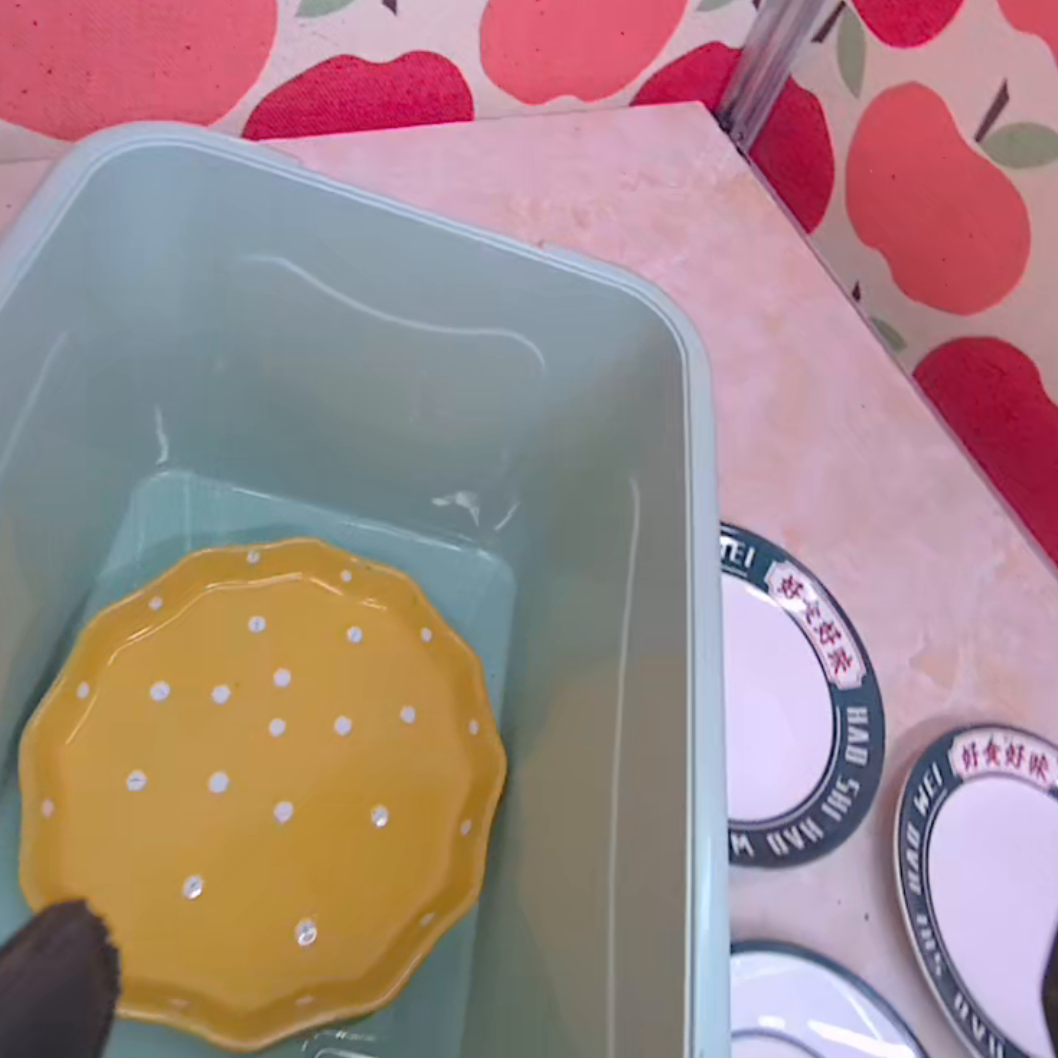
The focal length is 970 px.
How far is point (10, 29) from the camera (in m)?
0.540
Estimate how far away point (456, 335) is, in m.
0.420
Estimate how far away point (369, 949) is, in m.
0.390
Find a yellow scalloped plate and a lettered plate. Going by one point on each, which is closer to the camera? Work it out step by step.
Yellow scalloped plate: pixel (263, 761), depth ≈ 41.5 cm
Lettered plate: pixel (1012, 839), depth ≈ 53.1 cm
Depths: 41.5 < 53.1
Closer: yellow scalloped plate
